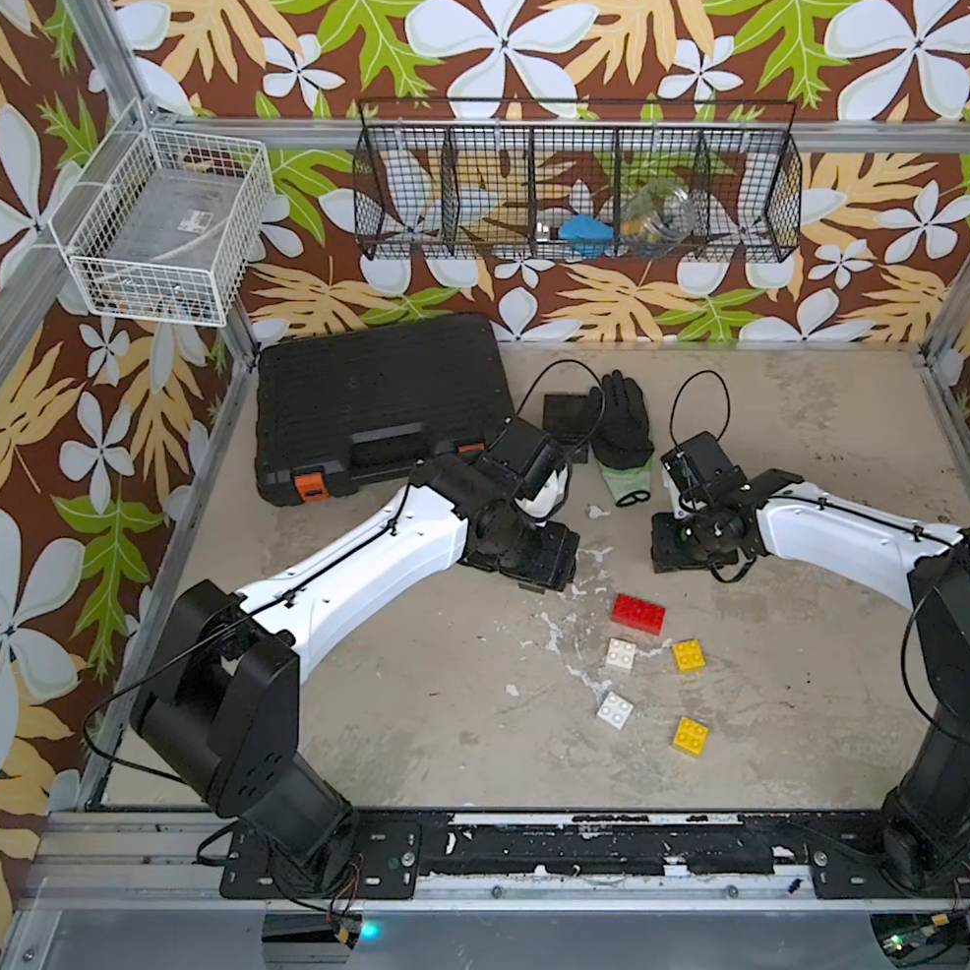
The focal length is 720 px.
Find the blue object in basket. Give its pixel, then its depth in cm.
(585, 235), 95.5 cm
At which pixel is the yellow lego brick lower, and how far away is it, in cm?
(693, 738), 82.0 cm
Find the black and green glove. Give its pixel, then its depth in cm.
(617, 401), 113.2 cm
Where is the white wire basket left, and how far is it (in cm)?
(166, 226), 86.9 cm
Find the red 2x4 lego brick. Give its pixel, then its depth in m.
(634, 613), 0.911 m
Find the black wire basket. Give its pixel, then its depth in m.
(465, 179), 0.988 m
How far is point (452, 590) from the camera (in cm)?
93.9
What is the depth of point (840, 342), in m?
1.269
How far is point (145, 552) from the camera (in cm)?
97.1
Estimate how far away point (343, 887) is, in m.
0.734
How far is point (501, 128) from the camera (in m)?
0.926
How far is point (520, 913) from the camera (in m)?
0.734
